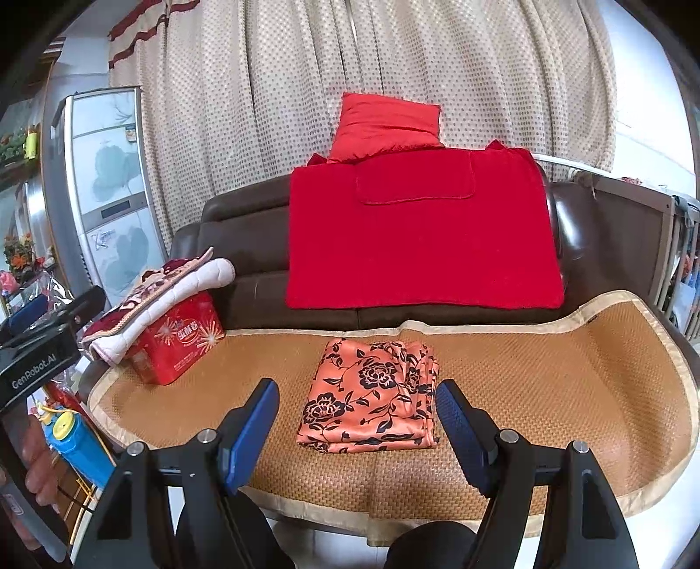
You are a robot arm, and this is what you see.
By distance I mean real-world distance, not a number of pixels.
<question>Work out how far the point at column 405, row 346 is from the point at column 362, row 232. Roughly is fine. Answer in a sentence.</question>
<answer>I get 41 cm.</answer>
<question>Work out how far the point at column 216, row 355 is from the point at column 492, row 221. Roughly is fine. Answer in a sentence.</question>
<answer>I get 92 cm.</answer>
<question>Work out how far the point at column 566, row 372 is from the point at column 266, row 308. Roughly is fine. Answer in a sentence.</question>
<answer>I get 87 cm.</answer>
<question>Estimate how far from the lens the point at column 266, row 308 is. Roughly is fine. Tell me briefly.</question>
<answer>About 86 cm.</answer>
